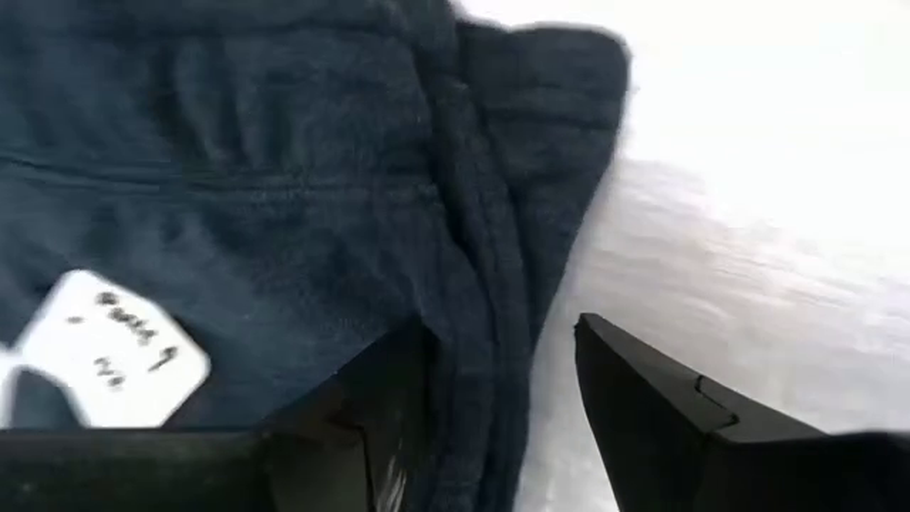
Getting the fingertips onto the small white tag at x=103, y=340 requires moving eleven centimetres to the left, one centimetre down and two centimetres forward.
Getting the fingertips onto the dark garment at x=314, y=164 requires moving five centimetres to the left, four centimetres up and three centimetres forward.
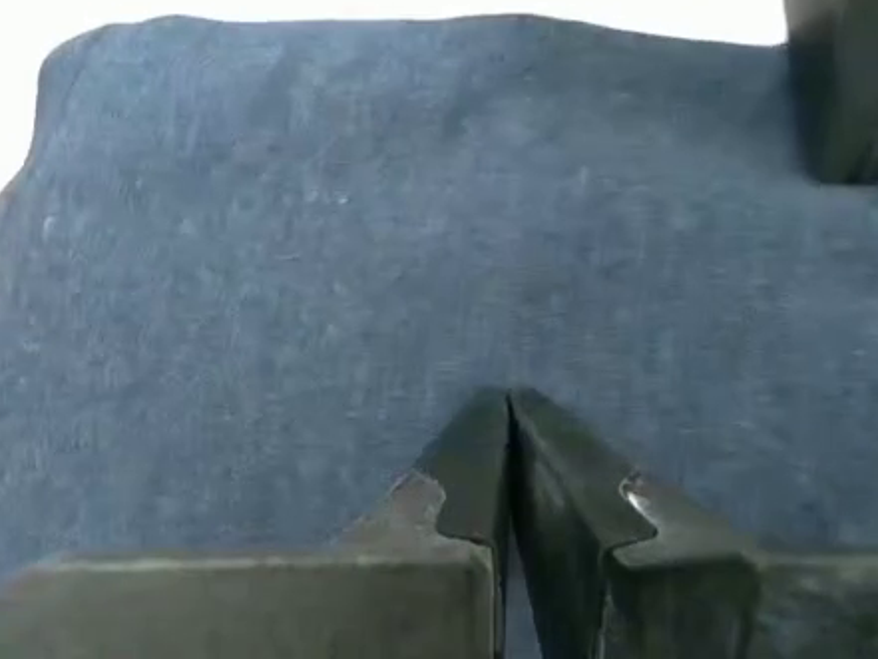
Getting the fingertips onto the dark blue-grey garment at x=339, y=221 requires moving four centimetres to the left, two centimetres up and six centimetres forward.
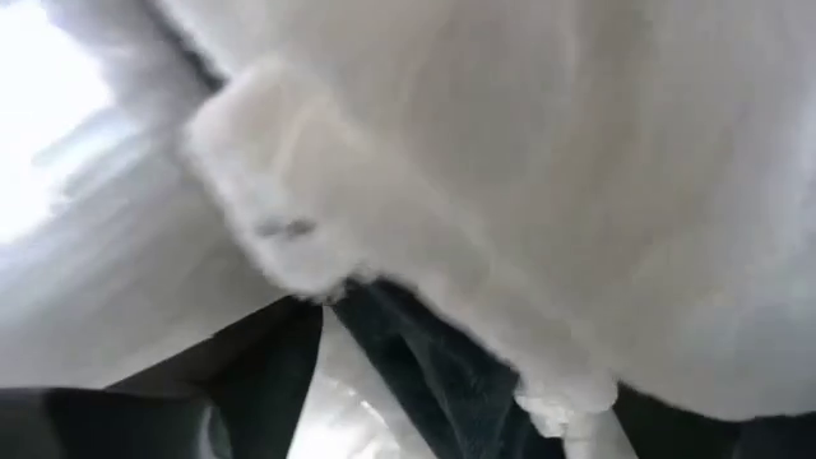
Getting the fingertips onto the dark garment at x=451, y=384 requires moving zero centimetres to the right, three centimetres down and zero centimetres forward.
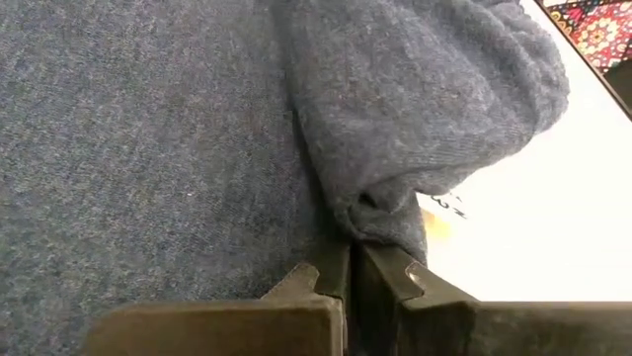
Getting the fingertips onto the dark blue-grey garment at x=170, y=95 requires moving six centimetres to the left, five centimetres up and one centimetre forward.
